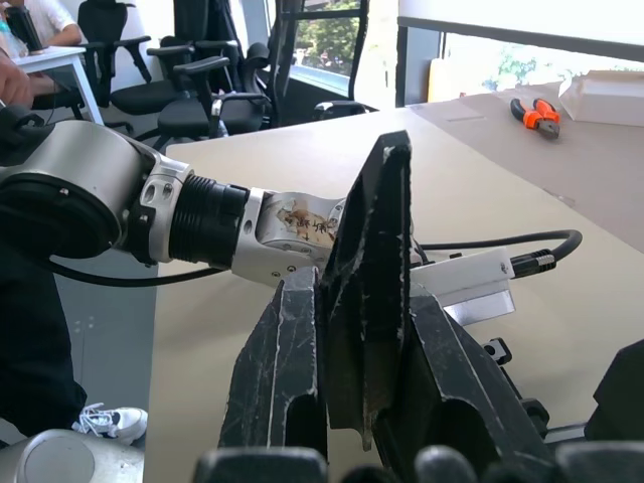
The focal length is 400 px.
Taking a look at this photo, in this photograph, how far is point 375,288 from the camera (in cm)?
6.6

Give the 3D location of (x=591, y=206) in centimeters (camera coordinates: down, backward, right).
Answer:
(-2.8, -38.5, 26.8)

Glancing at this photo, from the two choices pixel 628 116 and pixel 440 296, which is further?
pixel 628 116

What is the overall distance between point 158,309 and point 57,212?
122mm

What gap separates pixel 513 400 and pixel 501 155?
0.503 m

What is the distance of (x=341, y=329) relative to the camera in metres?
0.071

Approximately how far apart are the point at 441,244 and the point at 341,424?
0.286 m

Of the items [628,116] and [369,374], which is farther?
[628,116]

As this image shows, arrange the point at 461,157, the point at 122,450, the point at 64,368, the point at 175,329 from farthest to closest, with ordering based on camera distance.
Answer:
the point at 64,368
the point at 461,157
the point at 122,450
the point at 175,329

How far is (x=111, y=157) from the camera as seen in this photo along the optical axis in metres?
0.223

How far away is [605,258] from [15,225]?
0.417 metres

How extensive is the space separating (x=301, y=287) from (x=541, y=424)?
0.424ft

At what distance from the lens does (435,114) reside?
0.644m

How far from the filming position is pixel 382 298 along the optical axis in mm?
66

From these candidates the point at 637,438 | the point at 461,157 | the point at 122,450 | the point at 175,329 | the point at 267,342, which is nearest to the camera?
the point at 267,342

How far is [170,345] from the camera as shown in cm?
27.5

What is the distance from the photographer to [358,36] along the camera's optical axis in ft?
4.454

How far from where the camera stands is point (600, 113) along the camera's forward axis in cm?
55.7

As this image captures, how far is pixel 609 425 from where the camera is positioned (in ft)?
0.419

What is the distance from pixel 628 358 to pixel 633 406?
0.015 m

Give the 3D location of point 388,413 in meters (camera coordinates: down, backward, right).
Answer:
(0.034, -0.074, 0.013)

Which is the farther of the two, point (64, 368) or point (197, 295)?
point (64, 368)

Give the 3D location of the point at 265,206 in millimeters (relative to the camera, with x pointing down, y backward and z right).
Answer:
(-18, -249, -36)
